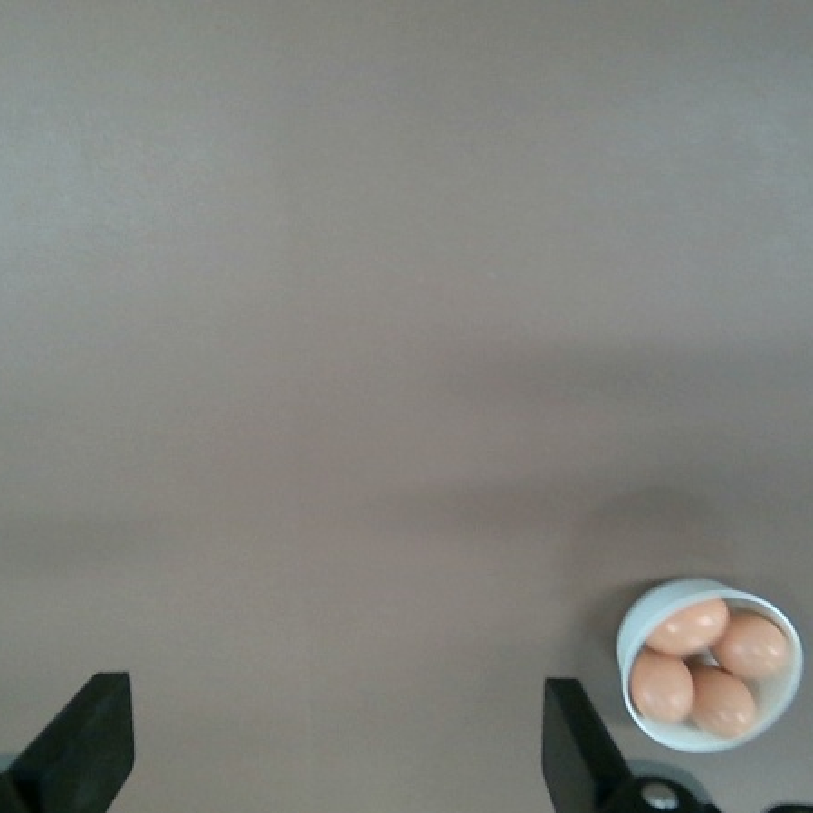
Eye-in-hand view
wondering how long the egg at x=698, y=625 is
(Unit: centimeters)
Approx. 5.7 centimetres.
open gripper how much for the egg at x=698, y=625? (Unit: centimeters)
Approx. 3.0 centimetres.
